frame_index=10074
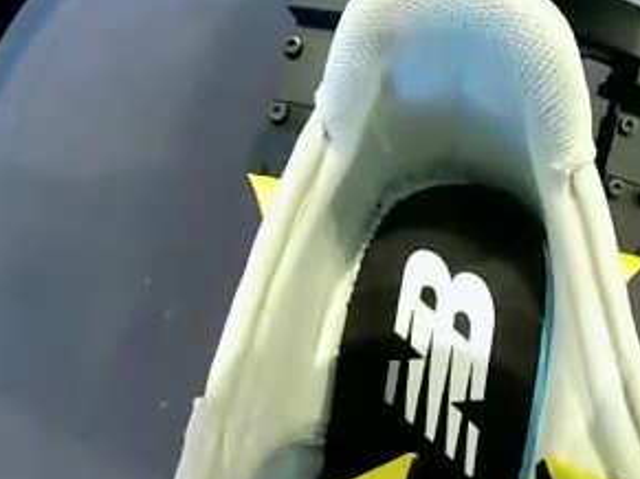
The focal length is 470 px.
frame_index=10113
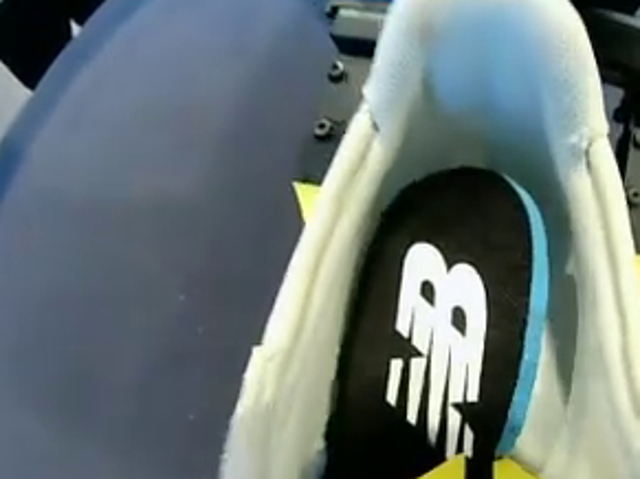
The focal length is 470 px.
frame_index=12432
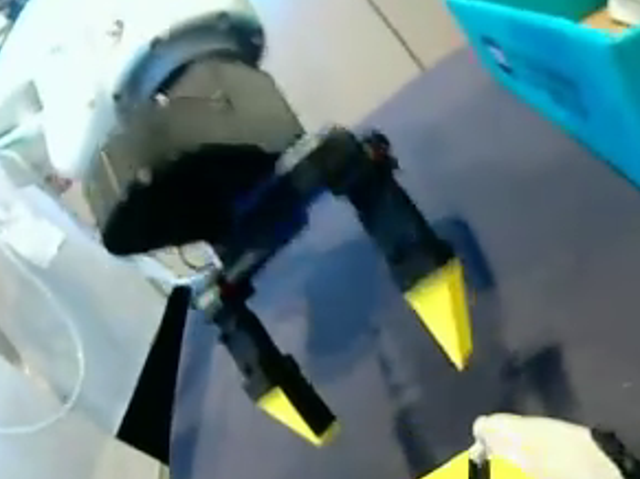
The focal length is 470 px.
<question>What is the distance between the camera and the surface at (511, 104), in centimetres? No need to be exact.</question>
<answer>49</answer>
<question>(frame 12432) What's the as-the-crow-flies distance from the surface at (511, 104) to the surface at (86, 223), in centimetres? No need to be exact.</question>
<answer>78</answer>
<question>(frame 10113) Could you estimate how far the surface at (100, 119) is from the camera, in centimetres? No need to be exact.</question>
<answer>29</answer>
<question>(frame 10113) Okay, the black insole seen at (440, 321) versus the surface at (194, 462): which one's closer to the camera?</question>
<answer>black insole seen at (440, 321)</answer>
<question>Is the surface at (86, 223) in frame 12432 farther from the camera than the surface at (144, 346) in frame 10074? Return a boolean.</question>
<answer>True</answer>
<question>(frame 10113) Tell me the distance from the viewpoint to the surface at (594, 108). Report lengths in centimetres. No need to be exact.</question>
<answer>8</answer>
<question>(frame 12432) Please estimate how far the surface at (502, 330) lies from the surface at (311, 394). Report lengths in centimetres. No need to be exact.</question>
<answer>15</answer>
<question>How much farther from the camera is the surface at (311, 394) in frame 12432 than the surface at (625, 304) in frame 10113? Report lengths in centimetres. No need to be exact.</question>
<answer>16</answer>
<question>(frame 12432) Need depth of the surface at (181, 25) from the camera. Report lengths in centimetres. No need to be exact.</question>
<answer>21</answer>
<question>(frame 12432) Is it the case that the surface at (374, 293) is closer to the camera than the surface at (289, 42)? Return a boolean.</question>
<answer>True</answer>
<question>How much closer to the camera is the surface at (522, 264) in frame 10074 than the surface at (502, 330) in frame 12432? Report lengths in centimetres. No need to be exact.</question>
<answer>20</answer>
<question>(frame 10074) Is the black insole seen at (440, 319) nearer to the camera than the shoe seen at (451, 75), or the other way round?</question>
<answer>shoe</answer>
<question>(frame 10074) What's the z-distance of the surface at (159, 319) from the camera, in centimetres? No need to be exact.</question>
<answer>19</answer>
